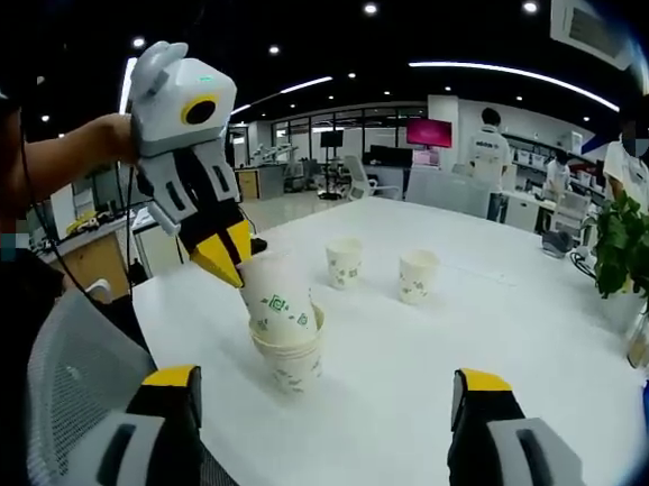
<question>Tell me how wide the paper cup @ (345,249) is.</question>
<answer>Around 5.9 cm.</answer>
